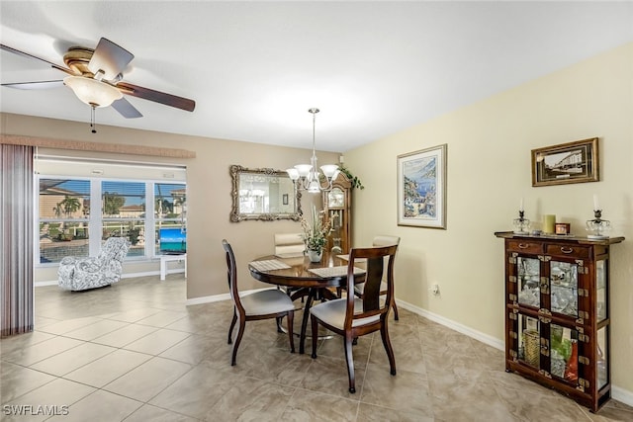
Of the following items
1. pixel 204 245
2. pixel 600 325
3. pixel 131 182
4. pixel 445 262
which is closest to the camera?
pixel 600 325

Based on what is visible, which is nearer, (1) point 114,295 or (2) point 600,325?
(2) point 600,325

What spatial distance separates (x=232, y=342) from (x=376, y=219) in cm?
259

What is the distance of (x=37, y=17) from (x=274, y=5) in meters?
1.36

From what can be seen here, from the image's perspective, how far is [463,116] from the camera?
9.64 ft

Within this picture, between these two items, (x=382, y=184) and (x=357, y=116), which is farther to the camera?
(x=382, y=184)

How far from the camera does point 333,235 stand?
15.3 feet

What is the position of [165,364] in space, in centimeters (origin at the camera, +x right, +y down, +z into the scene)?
(-130, 132, 239)

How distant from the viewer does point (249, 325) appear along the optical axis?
3188mm

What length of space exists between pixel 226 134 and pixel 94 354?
2.91 metres

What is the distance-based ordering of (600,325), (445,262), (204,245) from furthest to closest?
1. (204,245)
2. (445,262)
3. (600,325)

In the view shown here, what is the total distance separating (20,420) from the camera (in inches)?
68.9

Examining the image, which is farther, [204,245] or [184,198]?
[184,198]

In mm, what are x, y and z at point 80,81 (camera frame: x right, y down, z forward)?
(-1459, -802, 1714)

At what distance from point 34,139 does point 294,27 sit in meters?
3.36

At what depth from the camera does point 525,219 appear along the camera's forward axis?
232 centimetres

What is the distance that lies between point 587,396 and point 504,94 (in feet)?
7.88

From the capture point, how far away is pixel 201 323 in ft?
10.7

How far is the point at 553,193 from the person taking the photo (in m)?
2.22

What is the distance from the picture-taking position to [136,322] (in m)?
3.33

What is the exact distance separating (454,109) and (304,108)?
5.33 ft

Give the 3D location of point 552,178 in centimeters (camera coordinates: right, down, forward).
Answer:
(188, -26, 221)

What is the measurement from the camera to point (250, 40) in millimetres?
1799
